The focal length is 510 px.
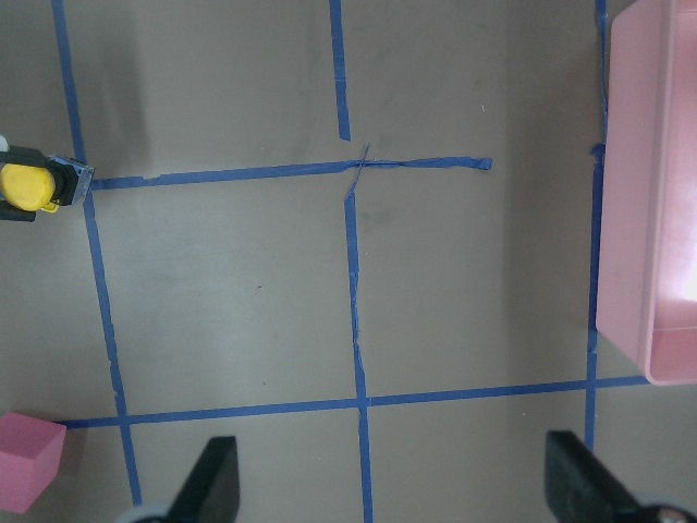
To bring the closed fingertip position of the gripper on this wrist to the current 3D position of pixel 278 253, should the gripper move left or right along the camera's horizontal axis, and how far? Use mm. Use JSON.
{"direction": "left", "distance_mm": 81}

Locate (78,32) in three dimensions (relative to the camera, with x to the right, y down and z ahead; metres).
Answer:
(-0.237, -0.202, 0.439)

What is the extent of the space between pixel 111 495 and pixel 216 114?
40.4 cm

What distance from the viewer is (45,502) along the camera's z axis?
1.731 feet

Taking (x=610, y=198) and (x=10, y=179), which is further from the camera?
(x=610, y=198)

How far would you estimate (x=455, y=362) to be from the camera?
50.9 centimetres

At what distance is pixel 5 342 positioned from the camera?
1.617 ft

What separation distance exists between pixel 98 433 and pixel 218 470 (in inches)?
18.27

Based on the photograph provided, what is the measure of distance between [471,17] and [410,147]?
12.3cm

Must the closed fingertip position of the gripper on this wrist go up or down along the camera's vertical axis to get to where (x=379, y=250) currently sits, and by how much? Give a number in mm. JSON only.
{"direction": "up", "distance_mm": 71}

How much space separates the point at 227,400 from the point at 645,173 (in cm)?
42.9

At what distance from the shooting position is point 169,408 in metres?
0.510

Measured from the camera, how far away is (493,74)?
0.456 m

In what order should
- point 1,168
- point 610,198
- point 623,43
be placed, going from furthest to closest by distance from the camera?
point 610,198 → point 623,43 → point 1,168

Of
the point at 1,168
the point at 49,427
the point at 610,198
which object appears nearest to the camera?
the point at 1,168

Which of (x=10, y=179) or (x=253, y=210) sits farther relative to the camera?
(x=253, y=210)

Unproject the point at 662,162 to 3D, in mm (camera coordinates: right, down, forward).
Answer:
(234, -75, 378)

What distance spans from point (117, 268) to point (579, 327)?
456 mm

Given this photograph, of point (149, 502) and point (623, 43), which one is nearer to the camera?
point (623, 43)

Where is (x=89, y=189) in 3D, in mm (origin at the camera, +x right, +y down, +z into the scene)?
(-240, -69, 466)

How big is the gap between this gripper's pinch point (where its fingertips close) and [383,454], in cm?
39.3

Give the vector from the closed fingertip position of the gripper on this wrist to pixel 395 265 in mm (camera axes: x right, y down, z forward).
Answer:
(32, -56, 327)

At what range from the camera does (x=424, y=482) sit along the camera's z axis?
21.02 inches

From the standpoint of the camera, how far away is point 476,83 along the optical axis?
45.7 centimetres

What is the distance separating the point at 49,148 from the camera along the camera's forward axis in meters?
0.458

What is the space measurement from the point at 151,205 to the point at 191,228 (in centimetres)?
4.1

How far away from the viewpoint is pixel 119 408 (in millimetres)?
509
